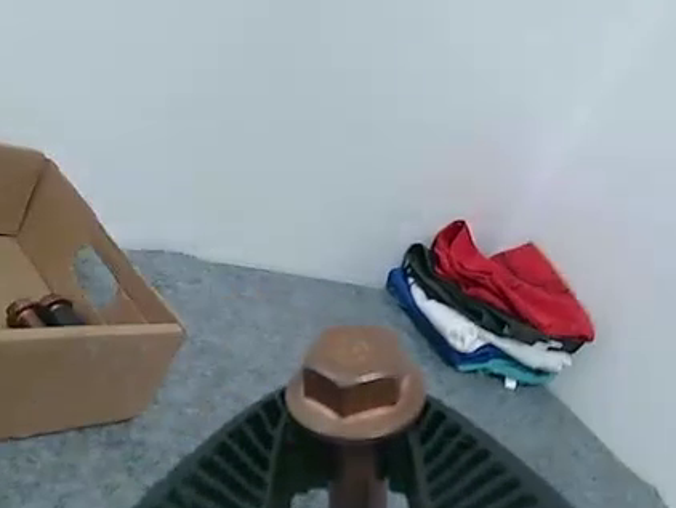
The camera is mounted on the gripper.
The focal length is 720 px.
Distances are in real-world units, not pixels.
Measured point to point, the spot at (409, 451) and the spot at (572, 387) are 721 mm apart.
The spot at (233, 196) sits 636 mm from the camera.
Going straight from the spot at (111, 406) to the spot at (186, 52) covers 272 mm.
